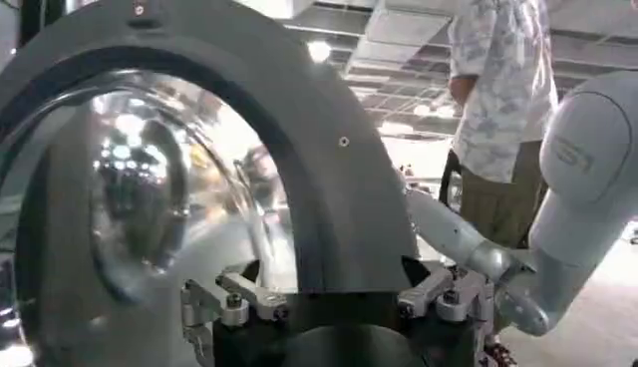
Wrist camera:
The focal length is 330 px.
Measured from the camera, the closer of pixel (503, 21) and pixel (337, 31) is pixel (503, 21).
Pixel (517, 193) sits 46.8 inches from the camera.
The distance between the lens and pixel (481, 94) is 45.6 inches.
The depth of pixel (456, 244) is 30.8 inches.
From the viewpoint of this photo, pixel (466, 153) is 48.9 inches away.
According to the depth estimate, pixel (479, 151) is 47.2 inches from the camera.
